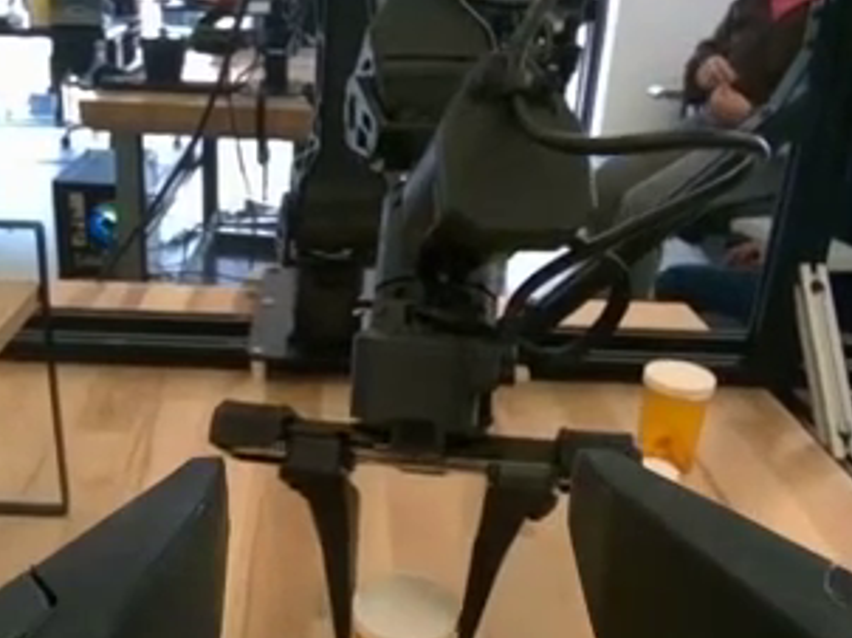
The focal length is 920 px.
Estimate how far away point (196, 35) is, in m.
2.116
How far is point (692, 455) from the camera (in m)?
0.622
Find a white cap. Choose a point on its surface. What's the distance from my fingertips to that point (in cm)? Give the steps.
Where the fingertips would meet: pixel (398, 496), depth ≈ 11.0 cm
White cap: pixel (407, 608), depth ≈ 38.6 cm
Forward = object depth - fingertip depth = 38.6 - 11.0 = 27.6 cm
Right of the fingertips ≈ 2.9 cm
Down from the fingertips ≈ 9.6 cm
Straight-line distance = sqrt(forward^2 + right^2 + down^2) = sqrt(27.6^2 + 2.9^2 + 9.6^2) = 29.4 cm
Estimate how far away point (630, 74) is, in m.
4.485
